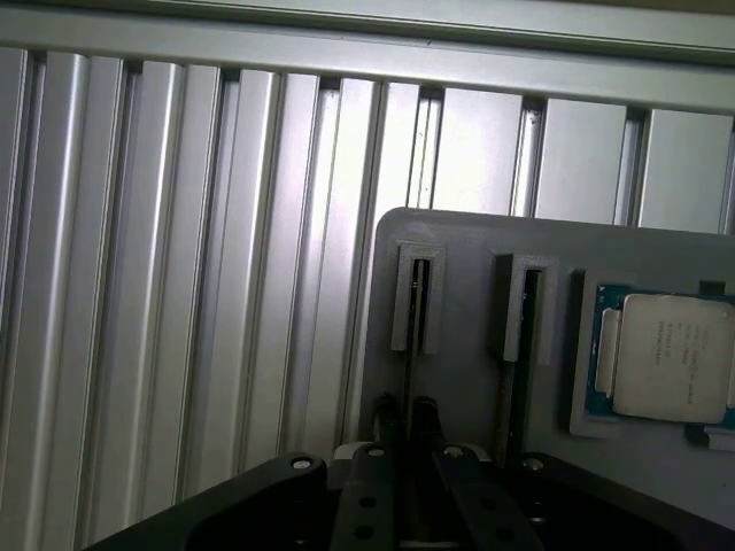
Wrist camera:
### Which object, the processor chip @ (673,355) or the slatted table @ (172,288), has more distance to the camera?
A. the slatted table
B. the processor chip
A

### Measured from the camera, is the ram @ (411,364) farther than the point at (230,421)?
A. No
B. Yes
A

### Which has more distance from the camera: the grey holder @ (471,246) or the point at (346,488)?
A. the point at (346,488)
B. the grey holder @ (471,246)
B

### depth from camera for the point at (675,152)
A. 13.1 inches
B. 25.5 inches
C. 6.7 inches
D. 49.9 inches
C

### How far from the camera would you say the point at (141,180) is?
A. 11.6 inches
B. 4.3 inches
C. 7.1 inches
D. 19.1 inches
C

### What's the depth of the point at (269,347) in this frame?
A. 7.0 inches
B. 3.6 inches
A

